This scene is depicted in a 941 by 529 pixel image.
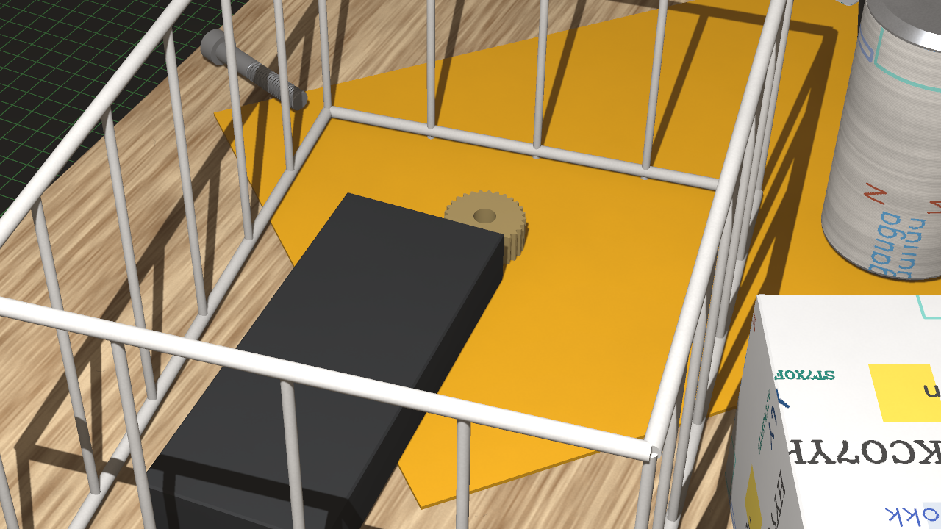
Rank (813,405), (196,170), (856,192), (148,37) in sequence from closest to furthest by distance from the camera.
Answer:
1. (813,405)
2. (148,37)
3. (856,192)
4. (196,170)

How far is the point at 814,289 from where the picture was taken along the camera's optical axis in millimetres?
696

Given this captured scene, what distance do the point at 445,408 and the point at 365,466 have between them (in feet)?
0.498

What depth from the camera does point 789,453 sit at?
505 millimetres

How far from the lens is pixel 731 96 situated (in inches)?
31.41

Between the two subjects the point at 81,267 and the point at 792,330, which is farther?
the point at 81,267

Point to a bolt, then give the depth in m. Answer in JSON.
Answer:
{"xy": [250, 68], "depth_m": 0.790}

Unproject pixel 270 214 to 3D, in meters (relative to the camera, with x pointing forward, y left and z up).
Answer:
(0.720, 0.087, 0.022)

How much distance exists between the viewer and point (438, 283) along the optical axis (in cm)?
65.6

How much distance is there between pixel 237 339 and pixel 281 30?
130mm

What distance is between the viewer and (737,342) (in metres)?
0.672

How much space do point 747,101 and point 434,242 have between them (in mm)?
174

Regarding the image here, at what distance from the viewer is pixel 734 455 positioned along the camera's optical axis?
0.598 meters

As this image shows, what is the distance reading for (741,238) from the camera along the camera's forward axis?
2.269ft

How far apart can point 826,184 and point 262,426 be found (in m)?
0.295

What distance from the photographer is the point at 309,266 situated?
26.08 inches

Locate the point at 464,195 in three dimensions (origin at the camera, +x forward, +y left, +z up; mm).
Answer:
(716, 3, 30)

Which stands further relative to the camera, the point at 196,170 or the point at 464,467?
the point at 196,170
